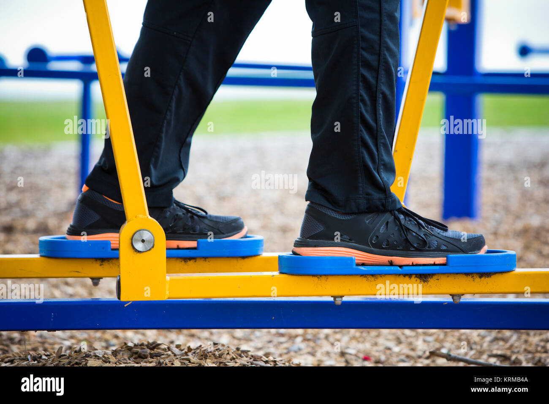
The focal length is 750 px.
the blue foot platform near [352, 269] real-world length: 369 mm
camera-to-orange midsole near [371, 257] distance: 1173 mm
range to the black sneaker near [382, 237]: 1172 mm
